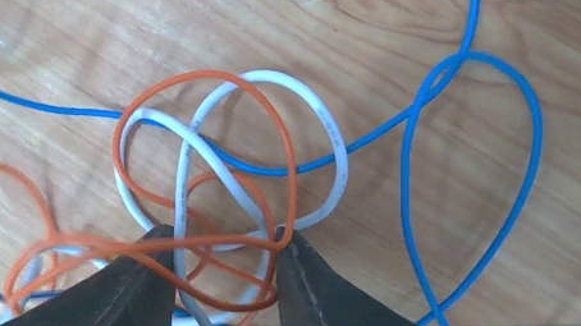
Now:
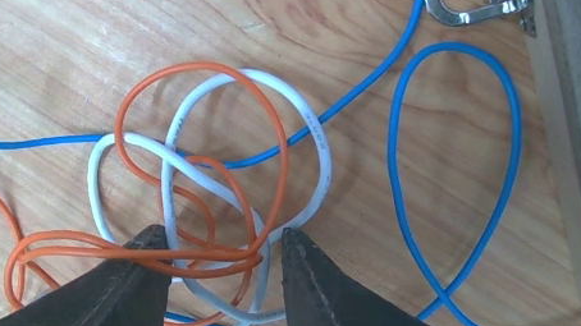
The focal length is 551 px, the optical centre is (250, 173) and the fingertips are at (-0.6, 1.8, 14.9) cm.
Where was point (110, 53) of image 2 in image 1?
[162, 30]
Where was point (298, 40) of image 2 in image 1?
[355, 13]
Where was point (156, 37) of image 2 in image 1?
[210, 14]
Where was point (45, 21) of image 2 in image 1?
out of view
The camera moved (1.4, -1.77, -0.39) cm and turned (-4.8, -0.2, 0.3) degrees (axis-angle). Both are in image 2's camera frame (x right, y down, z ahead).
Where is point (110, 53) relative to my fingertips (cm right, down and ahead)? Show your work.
Same point in image 1: (162, 30)
Lens distortion: small
Corrected for the turn = (162, 30) rotated by (4.8, 0.2, -0.3) degrees = (161, -20)
Disparity in y = -20 - 53 = -73 px
Pixels from centre = -20 - 173 = -193 px
Depth = (focal length * move down - pixels from centre * move ahead) / disparity = (551 * (-1.77) - (-193) * (-0.39)) / (-73) = (-975.27 - 75.27) / (-73) = -1050.54 / (-73) = 14.4 cm
Right of the camera = (x - centre x) * depth / focal length = (110 - 250) * 14.4 / 551 = -3.7 cm
Down from the camera = (y - centre y) * depth / focal length = (53 - 173) * 14.4 / 551 = -3.1 cm
From the fingertips = (right, down, depth) - fingertips = (-3.7, -3.1, 14.4) - (-0.6, 1.8, 14.9) = (-3.1, -4.9, -0.5) cm
Between the fingers? no
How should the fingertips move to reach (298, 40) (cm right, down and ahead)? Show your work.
Same point in image 1: (355, 13)
Lens distortion: small
Corrected for the turn = (355, 13) rotated by (4.8, 0.2, -0.3) degrees = (359, -39)
Disparity in y = -39 - 40 = -79 px
Pixels from centre = -39 - 173 = -212 px
Depth = (focal length * move down - pixels from centre * move ahead) / disparity = (551 * (-1.77) - (-212) * (-0.39)) / (-79) = (-975.27 - 82.68) / (-79) = -1057.95 / (-79) = 13.4 cm
Right of the camera = (x - centre x) * depth / focal length = (298 - 250) * 13.4 / 551 = 1.2 cm
Down from the camera = (y - centre y) * depth / focal length = (40 - 173) * 13.4 / 551 = -3.2 cm
From the fingertips = (right, down, depth) - fingertips = (1.2, -3.2, 13.4) - (-0.6, 1.8, 14.9) = (1.8, -5.0, -1.5) cm
Between the fingers? no
